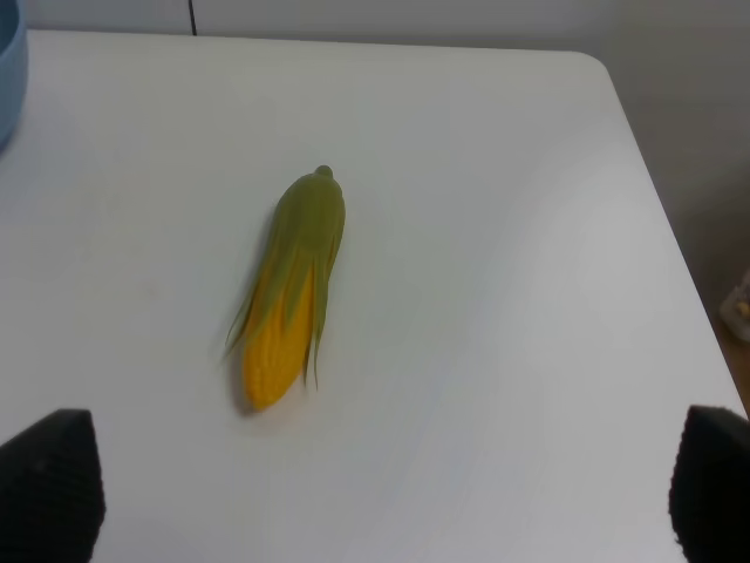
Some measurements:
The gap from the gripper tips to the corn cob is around 314 mm.
